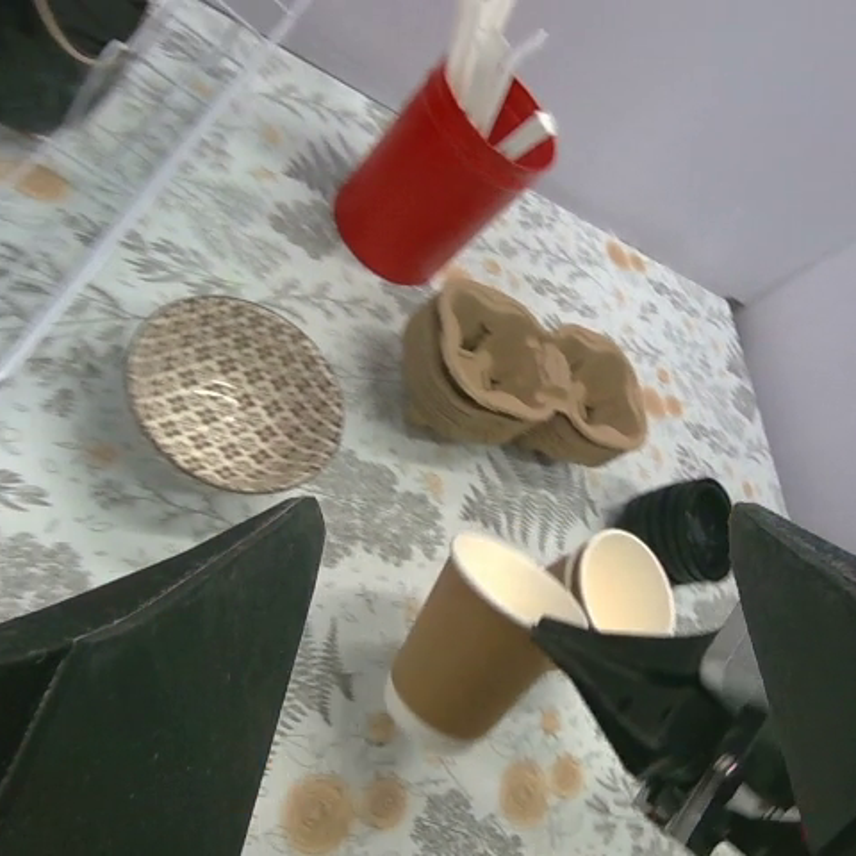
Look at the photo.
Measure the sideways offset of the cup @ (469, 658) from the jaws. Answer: left by 27 millimeters
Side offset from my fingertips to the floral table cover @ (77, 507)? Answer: left by 230 millimeters
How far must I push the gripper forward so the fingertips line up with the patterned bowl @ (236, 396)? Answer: 205 millimeters
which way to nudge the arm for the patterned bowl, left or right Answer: left
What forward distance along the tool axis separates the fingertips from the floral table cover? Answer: 114 millimeters
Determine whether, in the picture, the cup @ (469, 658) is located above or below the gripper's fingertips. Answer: below
